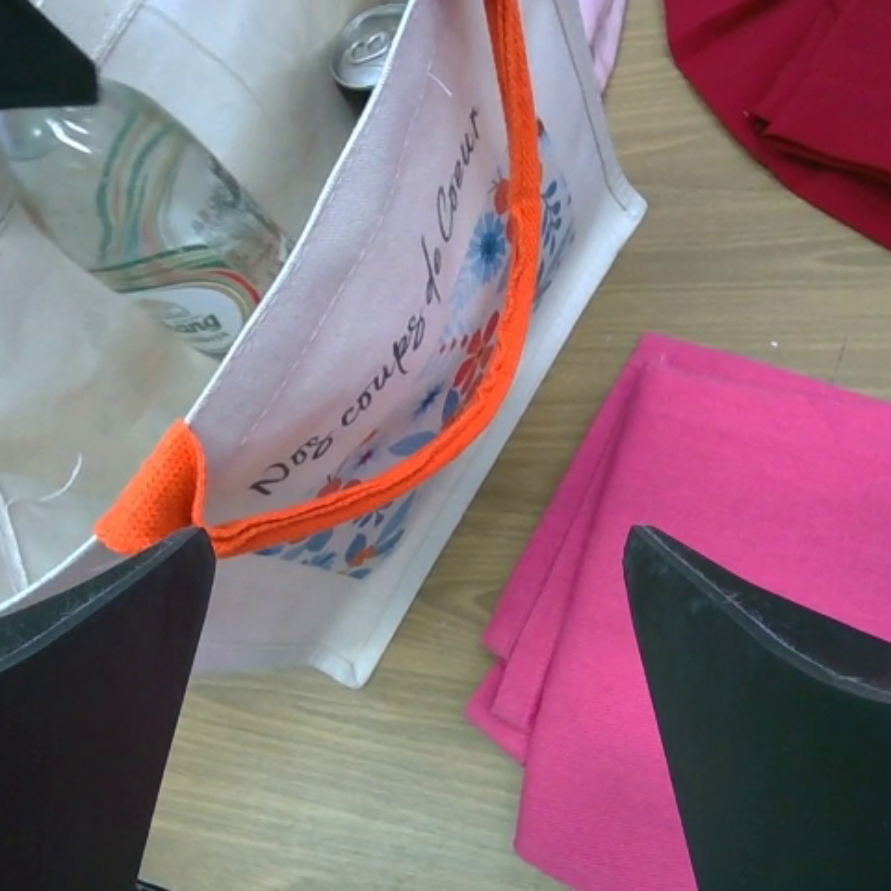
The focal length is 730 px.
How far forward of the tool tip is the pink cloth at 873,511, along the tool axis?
11.1 cm
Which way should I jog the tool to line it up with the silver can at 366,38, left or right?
left
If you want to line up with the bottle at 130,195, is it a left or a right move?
left
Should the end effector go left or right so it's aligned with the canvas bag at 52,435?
left
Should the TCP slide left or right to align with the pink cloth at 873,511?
right
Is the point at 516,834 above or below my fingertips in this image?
below
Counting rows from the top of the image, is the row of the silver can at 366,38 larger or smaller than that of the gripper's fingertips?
smaller
